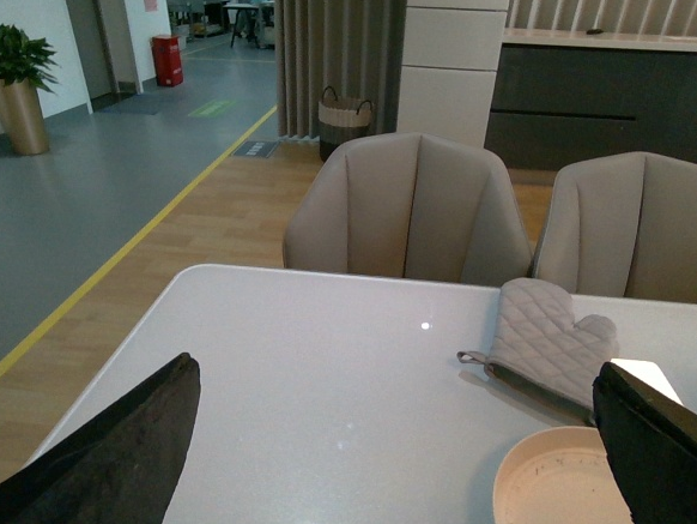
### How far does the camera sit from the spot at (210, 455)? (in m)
0.487

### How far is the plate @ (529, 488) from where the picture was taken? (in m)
0.449

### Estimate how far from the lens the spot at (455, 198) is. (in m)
0.880

